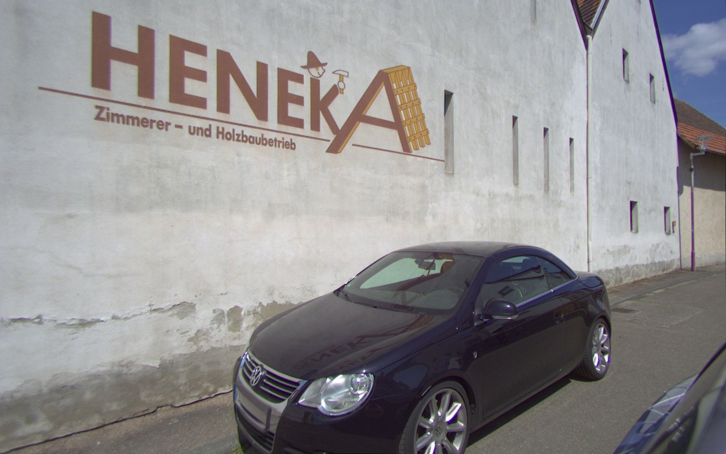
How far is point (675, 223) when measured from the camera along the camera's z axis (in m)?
14.0

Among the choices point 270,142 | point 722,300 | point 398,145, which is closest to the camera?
point 270,142

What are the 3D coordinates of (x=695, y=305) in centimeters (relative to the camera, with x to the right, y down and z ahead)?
(674, 159, 751)

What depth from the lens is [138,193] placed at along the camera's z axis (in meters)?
3.15

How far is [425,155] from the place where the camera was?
5380 millimetres

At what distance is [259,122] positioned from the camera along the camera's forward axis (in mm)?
3846

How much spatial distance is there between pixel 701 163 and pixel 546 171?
13.1m

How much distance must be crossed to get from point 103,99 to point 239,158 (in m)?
1.16

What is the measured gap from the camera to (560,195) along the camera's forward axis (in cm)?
798

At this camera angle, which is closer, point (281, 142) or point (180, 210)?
point (180, 210)

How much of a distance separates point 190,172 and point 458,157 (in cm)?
399

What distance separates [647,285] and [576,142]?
4.77m

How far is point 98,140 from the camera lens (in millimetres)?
2995

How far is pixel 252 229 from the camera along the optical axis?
12.3 ft

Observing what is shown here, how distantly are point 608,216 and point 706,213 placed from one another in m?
10.2

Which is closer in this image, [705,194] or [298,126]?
[298,126]

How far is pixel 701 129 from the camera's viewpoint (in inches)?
655

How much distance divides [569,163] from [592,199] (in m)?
1.31

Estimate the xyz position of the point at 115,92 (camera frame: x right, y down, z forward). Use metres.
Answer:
(-1.99, -1.03, 3.08)

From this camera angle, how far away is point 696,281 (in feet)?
36.6

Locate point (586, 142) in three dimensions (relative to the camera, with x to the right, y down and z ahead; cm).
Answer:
(541, -182, 890)

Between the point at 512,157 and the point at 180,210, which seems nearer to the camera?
the point at 180,210

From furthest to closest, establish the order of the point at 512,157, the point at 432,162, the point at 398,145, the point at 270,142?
the point at 512,157
the point at 432,162
the point at 398,145
the point at 270,142
